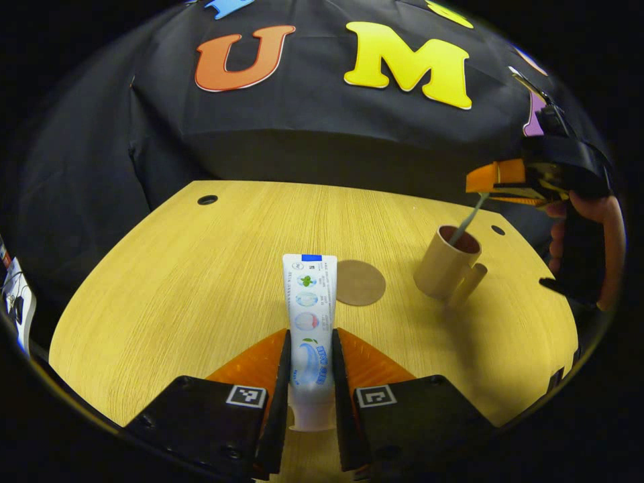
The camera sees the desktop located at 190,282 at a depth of 26 centimetres.
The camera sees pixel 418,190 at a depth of 56 centimetres.
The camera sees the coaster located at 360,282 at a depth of 30 centimetres.
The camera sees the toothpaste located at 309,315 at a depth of 13 centimetres.
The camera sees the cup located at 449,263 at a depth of 24 centimetres.
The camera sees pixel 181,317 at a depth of 21 centimetres.
